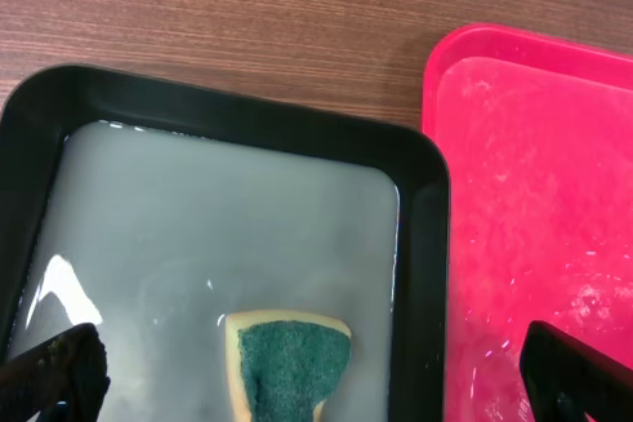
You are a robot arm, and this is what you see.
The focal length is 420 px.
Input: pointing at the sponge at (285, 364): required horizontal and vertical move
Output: The planar move that aligns the end effector with the sponge at (285, 364) is 0.4 inches to the left and 2.4 inches down.
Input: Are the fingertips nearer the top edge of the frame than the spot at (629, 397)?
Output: Yes.
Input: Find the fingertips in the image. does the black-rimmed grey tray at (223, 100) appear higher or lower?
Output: In the image, the black-rimmed grey tray at (223, 100) appears higher than the fingertips.
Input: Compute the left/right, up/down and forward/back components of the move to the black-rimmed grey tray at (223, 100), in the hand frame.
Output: Measured from the fingertips in the gripper frame, the black-rimmed grey tray at (223, 100) lies 1.5 inches to the left, 1.2 inches up and 4.3 inches forward.
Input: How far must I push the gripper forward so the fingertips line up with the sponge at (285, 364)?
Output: Ignoring sideways offset, the sponge at (285, 364) is ahead of the fingertips along the tool axis by 1.9 inches.
